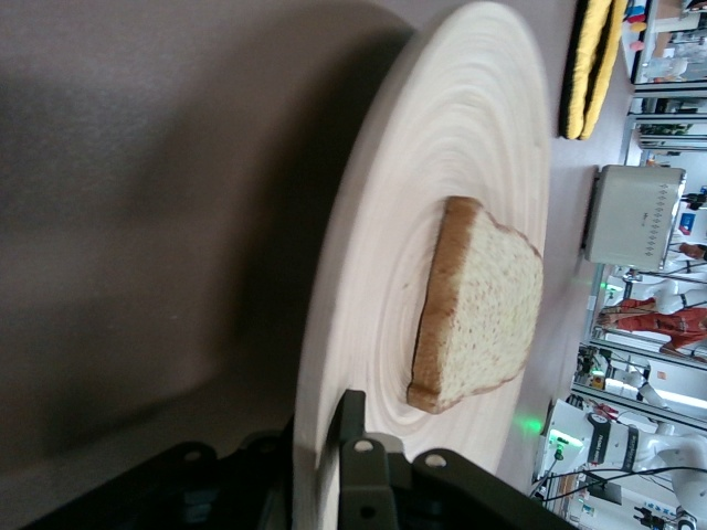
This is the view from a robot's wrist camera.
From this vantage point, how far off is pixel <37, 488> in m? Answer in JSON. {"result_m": 0.100}
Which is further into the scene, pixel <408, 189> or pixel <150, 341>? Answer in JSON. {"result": "pixel <408, 189>"}
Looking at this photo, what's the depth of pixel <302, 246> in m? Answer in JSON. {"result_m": 0.164}
